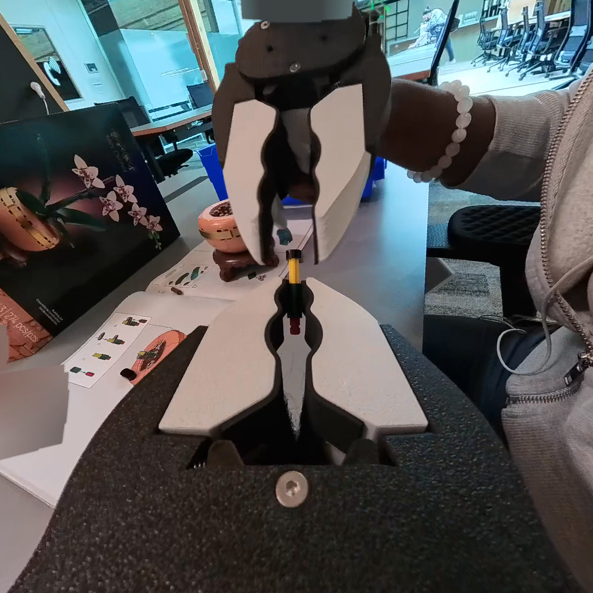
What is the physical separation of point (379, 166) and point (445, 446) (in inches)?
15.83

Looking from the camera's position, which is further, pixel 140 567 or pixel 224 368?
pixel 224 368

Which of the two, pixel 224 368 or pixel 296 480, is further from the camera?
pixel 224 368

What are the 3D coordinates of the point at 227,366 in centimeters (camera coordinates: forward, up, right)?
(7.9, -2.0, -2.1)

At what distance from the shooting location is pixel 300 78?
148 mm

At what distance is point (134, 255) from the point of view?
387mm

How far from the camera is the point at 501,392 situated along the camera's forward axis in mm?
251

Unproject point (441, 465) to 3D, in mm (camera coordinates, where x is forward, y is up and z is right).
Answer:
(56, -35, 30)

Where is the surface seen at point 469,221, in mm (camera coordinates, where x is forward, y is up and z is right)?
(404, 108, 250)

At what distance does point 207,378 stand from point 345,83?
0.512ft

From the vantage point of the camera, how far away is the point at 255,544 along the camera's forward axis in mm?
43

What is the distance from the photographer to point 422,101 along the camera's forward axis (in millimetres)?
216

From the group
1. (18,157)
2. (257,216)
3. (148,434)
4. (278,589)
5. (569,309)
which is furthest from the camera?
(18,157)

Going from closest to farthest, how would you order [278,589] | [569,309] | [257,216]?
[278,589] → [257,216] → [569,309]

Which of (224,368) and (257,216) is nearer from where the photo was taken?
(224,368)

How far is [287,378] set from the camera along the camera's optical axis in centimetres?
20.7

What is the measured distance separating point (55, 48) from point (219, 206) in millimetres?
5809

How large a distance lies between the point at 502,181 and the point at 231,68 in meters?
0.241

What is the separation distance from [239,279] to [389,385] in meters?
0.274

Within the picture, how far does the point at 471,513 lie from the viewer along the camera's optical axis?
4.7 centimetres

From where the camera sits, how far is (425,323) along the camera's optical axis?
37.5cm

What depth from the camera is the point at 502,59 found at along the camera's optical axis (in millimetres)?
4672

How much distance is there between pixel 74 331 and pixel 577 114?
464mm
